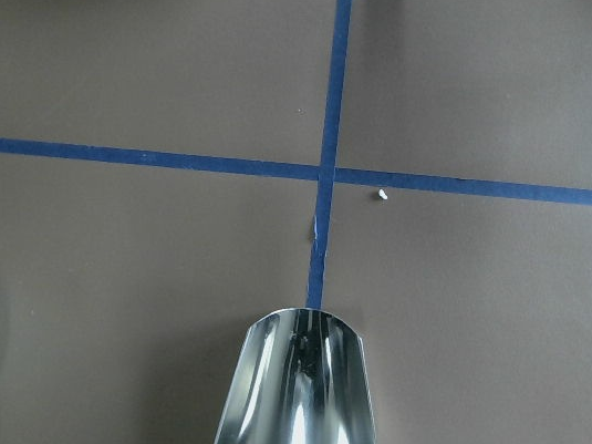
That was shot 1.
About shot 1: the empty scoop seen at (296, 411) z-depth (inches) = 12
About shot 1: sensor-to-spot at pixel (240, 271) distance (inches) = 13
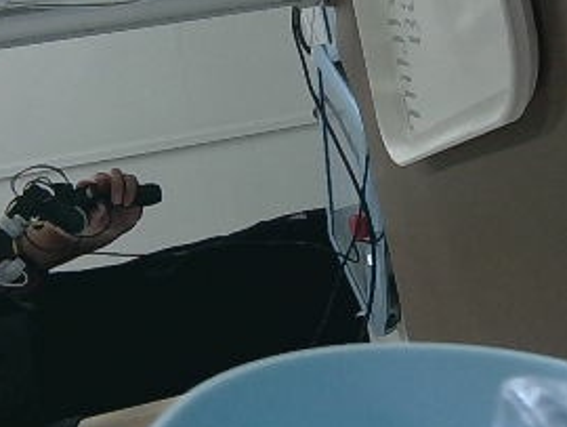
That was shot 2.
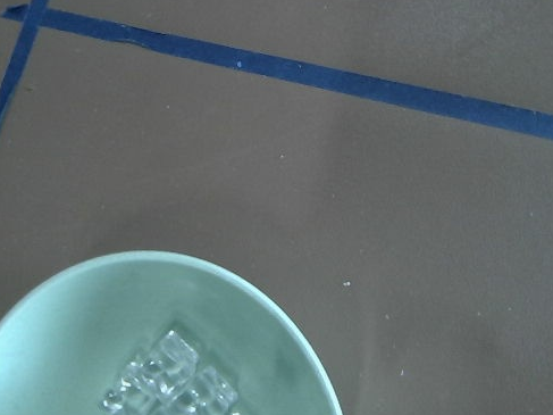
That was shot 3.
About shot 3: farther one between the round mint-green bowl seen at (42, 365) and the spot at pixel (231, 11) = spot at pixel (231, 11)
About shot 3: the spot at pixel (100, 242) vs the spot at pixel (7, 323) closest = spot at pixel (7, 323)
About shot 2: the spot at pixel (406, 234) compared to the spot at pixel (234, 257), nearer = spot at pixel (406, 234)
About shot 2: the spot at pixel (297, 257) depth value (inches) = 62
